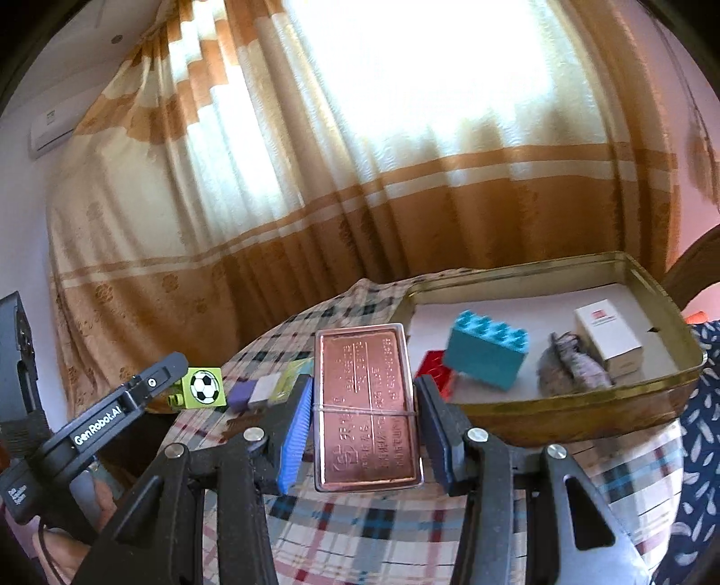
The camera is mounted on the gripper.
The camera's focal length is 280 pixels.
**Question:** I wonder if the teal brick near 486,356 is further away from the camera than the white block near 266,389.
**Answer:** no

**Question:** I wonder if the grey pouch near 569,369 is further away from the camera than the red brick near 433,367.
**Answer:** no

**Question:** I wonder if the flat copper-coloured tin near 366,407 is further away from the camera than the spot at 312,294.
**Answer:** no

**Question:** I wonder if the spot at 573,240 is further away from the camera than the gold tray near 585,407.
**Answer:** yes

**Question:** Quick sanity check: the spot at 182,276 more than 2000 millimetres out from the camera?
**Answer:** no

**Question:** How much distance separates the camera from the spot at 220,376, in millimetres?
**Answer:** 198

